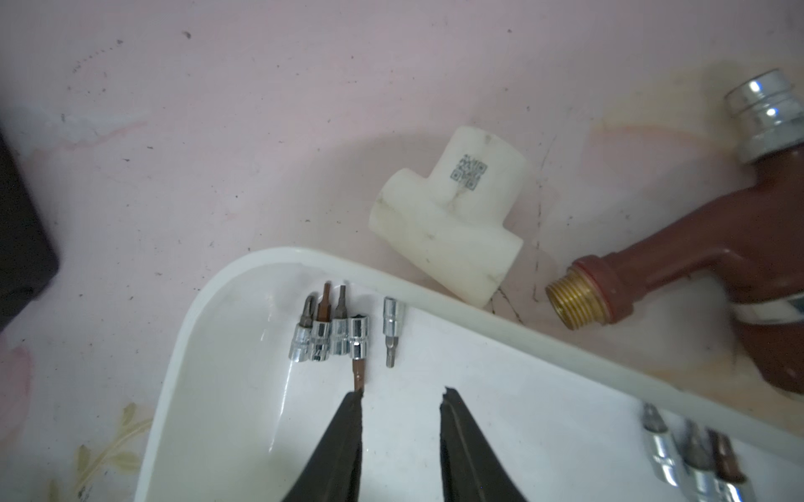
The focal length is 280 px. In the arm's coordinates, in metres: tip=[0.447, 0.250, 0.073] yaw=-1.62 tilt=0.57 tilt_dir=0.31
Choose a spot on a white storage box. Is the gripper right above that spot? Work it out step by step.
White storage box: at (478, 315)
Spot straight below the gripper: (422, 357)
Offset right in the image: about 0.026 m
Offset up in the image: about 0.030 m
Image right, in the arm's axes = (cos(yaw), sin(yaw)) = (cos(-1.62), sin(-1.62)) = (-0.049, -0.999)
Image up, in the arm's axes = (-sin(yaw), cos(yaw)) = (0.999, -0.049)
Move = offset right * image right + offset up * image up = 0.026 * (-0.049, -0.999) + 0.030 * (0.999, -0.049) = (0.029, -0.027) m
New position = tip + move = (0.447, 0.250) + (0.029, -0.027) = (0.476, 0.223) m
Distance to move = sqrt(0.029^2 + (-0.027)^2) = 0.040 m
Lined up (within 0.02 m)? 0.040 >= 0.02, so no
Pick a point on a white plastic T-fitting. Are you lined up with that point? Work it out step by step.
White plastic T-fitting: at (448, 226)
Spot straight below the gripper: (422, 357)
Offset right in the image: about 0.015 m
Offset up in the image: about 0.058 m
Image right, in the arm's axes = (cos(yaw), sin(yaw)) = (cos(-1.62), sin(-1.62)) = (-0.049, -0.999)
Image up, in the arm's axes = (-sin(yaw), cos(yaw)) = (0.999, -0.049)
Move = offset right * image right + offset up * image up = 0.015 * (-0.049, -0.999) + 0.058 * (0.999, -0.049) = (0.057, -0.018) m
New position = tip + move = (0.447, 0.250) + (0.057, -0.018) = (0.504, 0.232) m
Distance to move = sqrt(0.057^2 + (-0.018)^2) = 0.060 m
Lined up (within 0.02 m)? 0.060 >= 0.02, so no
